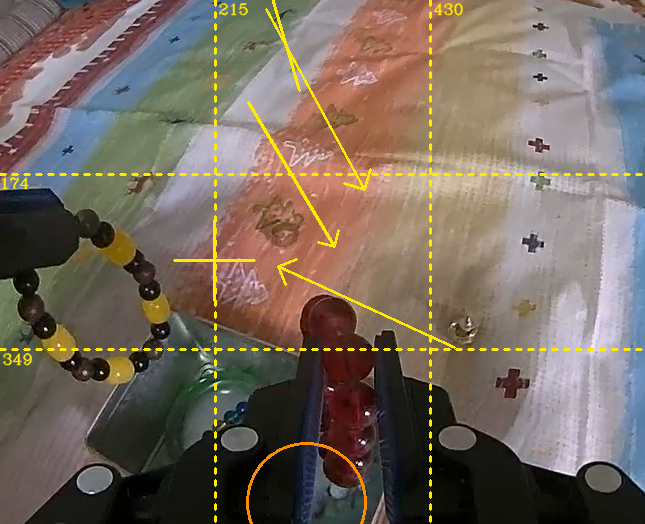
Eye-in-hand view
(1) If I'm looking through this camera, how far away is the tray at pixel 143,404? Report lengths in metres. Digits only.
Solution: 0.228
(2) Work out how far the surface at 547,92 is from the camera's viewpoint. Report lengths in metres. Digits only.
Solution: 0.414
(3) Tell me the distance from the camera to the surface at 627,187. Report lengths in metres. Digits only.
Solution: 0.331
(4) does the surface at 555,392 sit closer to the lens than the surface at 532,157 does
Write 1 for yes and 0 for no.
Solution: 1
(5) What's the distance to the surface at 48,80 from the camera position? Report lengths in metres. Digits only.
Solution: 0.559
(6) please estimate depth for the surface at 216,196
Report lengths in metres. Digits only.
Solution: 0.374
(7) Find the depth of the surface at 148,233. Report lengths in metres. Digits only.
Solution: 0.353
